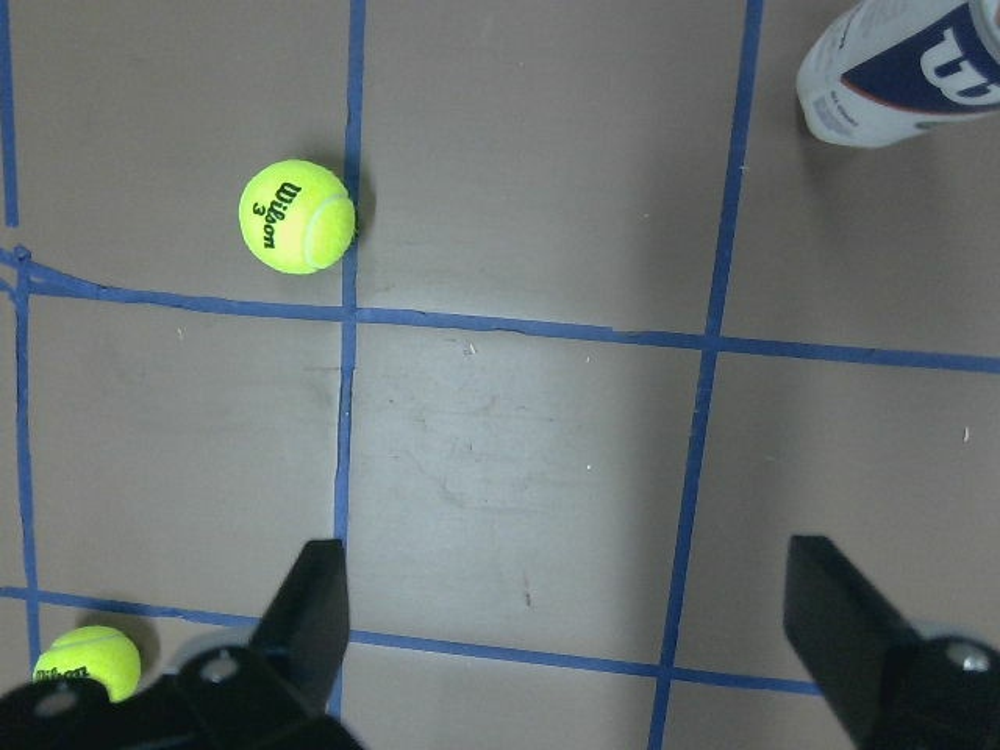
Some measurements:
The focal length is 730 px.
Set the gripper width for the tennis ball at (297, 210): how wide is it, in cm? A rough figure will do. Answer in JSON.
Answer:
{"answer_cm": 6}
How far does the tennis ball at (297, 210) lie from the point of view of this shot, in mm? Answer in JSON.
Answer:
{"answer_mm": 413}
